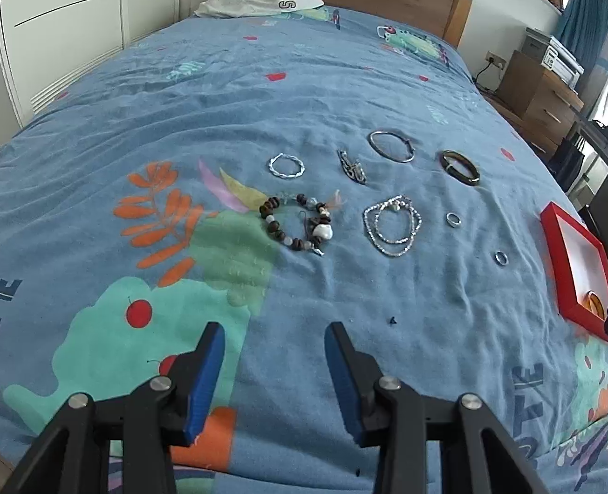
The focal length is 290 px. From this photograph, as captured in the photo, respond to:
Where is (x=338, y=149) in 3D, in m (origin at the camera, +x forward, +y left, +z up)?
(0.341, -0.044, 0.121)

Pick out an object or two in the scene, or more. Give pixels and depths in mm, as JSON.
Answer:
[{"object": "blue printed bedspread", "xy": [185, 94], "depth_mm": 373}]

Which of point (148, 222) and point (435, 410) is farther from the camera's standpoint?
point (148, 222)

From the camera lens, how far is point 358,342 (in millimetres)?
208

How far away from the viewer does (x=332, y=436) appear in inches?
6.31

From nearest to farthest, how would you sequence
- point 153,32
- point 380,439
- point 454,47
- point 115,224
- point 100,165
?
1. point 380,439
2. point 115,224
3. point 100,165
4. point 153,32
5. point 454,47

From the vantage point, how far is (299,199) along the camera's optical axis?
27.8cm

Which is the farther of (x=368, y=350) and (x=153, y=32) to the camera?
(x=153, y=32)

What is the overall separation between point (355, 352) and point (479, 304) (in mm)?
223

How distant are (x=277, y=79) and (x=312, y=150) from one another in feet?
0.729

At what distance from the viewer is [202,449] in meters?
0.139

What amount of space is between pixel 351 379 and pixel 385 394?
12 millimetres

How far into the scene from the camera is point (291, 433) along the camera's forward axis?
159 mm

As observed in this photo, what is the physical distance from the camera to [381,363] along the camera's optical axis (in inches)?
7.88

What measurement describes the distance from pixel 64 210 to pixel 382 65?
85.7cm

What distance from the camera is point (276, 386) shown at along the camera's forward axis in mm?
176

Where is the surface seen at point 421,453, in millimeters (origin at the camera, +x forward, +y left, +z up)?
(50, -29, -47)

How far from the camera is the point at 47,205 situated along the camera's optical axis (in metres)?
0.224
